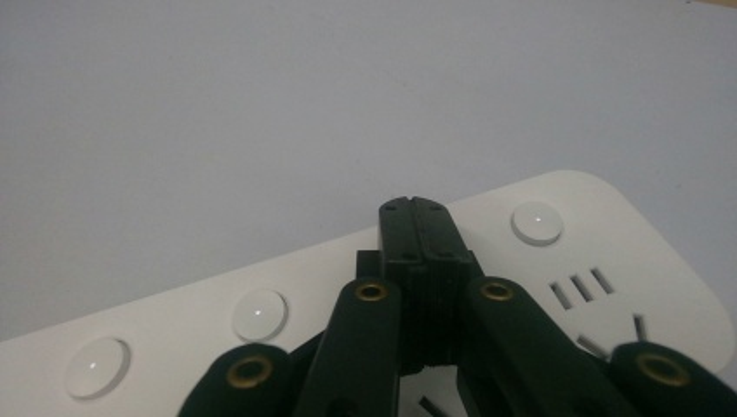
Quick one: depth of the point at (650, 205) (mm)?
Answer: 158 mm
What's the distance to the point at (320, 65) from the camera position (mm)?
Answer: 232 mm
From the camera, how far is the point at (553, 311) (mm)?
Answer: 103 mm
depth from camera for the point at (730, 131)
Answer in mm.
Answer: 180 mm
